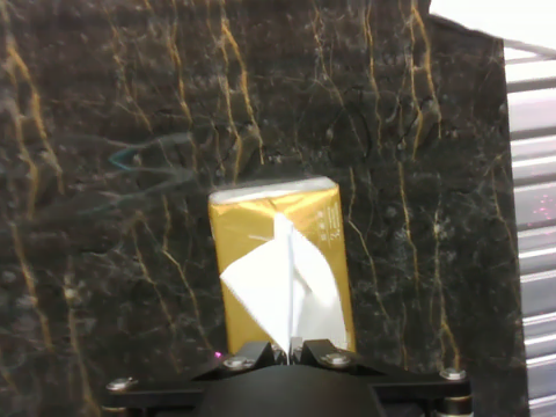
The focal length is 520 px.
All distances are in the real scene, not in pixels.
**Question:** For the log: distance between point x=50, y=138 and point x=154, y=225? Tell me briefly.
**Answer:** 9.5 cm

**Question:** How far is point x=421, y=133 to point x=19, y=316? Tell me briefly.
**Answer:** Around 33.7 cm.

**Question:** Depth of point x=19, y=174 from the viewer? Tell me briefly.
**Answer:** 38.2 cm.

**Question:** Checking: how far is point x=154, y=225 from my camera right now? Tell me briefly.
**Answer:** That's 39.9 cm.

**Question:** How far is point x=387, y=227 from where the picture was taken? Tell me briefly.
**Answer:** Approximately 42.4 cm.

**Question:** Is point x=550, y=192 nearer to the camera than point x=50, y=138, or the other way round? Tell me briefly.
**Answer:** That would be point x=50, y=138.

